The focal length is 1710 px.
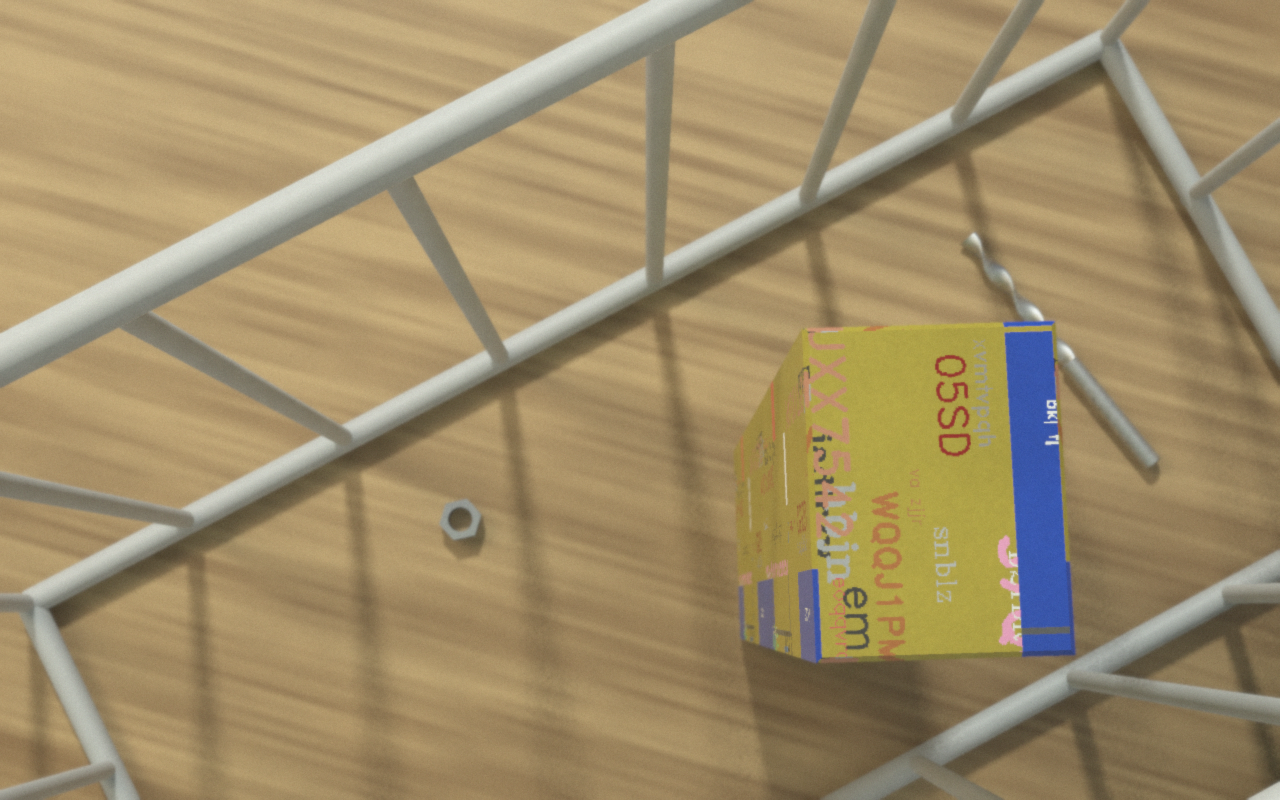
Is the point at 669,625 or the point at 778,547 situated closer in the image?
the point at 778,547

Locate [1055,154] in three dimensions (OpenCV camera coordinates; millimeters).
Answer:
(111, -65, 455)

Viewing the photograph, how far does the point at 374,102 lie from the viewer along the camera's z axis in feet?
1.502

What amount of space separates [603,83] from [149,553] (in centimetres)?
17.1

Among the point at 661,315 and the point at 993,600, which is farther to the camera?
the point at 661,315

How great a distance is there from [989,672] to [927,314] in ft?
0.309

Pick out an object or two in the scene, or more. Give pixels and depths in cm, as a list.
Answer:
- nut (447,516): 43.9 cm

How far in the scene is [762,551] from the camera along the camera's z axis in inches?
13.67

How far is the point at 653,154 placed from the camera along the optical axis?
318 mm

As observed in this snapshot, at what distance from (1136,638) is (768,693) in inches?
3.70

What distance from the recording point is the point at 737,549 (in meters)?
0.440

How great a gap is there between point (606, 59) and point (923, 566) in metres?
0.087

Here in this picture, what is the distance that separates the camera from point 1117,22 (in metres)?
0.436

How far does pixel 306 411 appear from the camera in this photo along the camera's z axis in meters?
0.380

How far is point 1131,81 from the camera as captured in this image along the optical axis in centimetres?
44.9

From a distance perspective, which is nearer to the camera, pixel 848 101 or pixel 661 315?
pixel 848 101

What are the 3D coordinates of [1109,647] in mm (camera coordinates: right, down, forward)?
(119, 63, 433)

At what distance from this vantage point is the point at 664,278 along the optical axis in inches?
17.48
